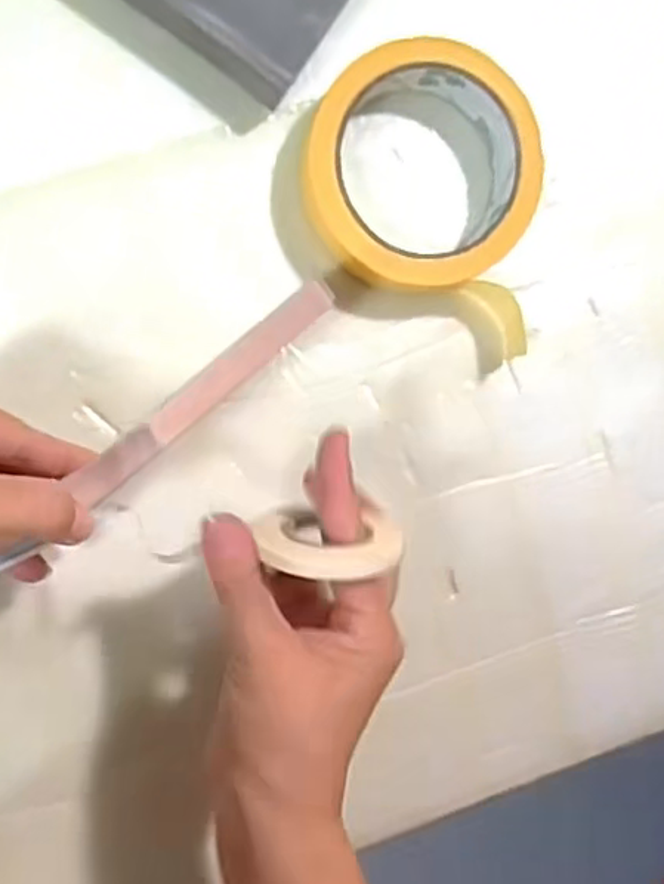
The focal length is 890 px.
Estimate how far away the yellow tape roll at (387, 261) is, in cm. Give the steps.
Endpoints: (497, 63), (499, 352)
Actual size: about 12.5 cm
Size in the image = sqrt((499 - 497)^2 + (352 - 63)^2) = 289 px
Distance from the camera = focal length * actual size / size in the image = 890 * 12.5 / 289 = 38.5 cm
